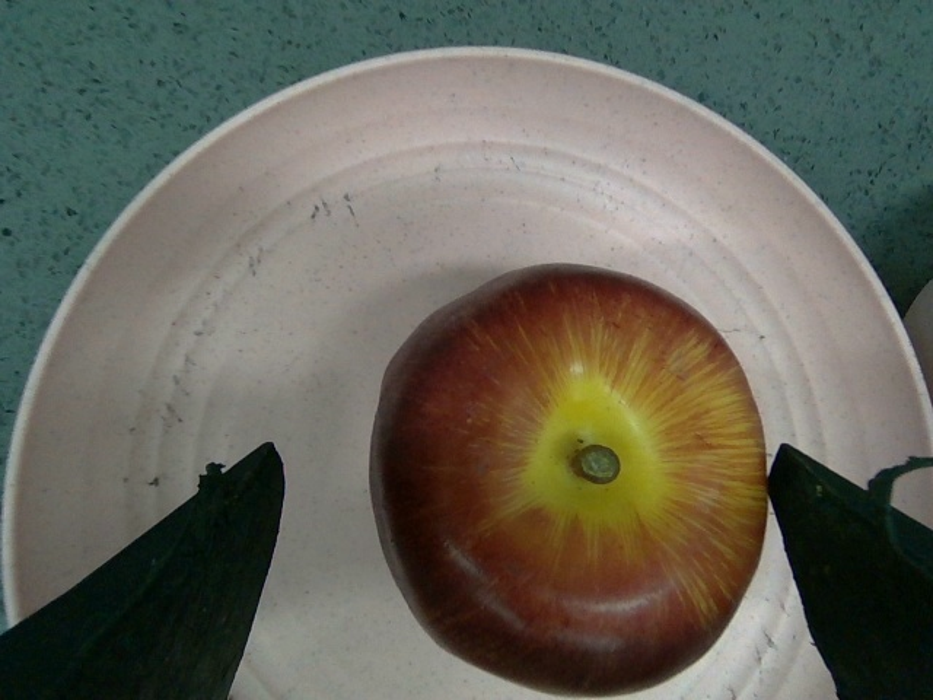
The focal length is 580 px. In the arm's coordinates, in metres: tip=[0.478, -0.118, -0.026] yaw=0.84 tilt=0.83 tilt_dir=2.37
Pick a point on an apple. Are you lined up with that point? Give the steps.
Apple: at (569, 480)
Spot straight below the gripper: (524, 464)
Offset right in the picture ≈ 0.006 m
Offset up in the picture ≈ -0.004 m
Picture right, in the arm's axes = (cos(yaw), sin(yaw)) = (cos(0.84), sin(0.84)) = (0.667, 0.745)
Picture up, in the arm's axes = (-sin(yaw), cos(yaw)) = (-0.745, 0.667)
Move = offset right * picture right + offset up * picture up = 0.006 * (0.667, 0.745) + (-0.004) * (-0.745, 0.667) = (0.007, 0.002) m
Goal = tip + move = (0.478, -0.118) + (0.007, 0.002) = (0.485, -0.116) m
Distance to move = sqrt(0.007^2 + 0.002^2) = 0.007 m
Lined up (within 0.02 m)? 0.007 < 0.02, so yes
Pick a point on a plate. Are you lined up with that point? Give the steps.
Plate: at (238, 314)
Spot straight below the gripper: (524, 464)
Offset right in the picture ≈ -0.070 m
Offset up in the picture ≈ 0.046 m
Picture right, in the arm's axes = (cos(yaw), sin(yaw)) = (cos(0.84), sin(0.84)) = (0.667, 0.745)
Picture up, in the arm's axes = (-sin(yaw), cos(yaw)) = (-0.745, 0.667)
Move = offset right * picture right + offset up * picture up = -0.070 * (0.667, 0.745) + 0.046 * (-0.745, 0.667) = (-0.081, -0.021) m
Goal = tip + move = (0.478, -0.118) + (-0.081, -0.021) = (0.397, -0.139) m
Distance to move = sqrt((-0.081)^2 + (-0.021)^2) = 0.084 m
Lined up (within 0.02 m)? 0.084 >= 0.02, so no
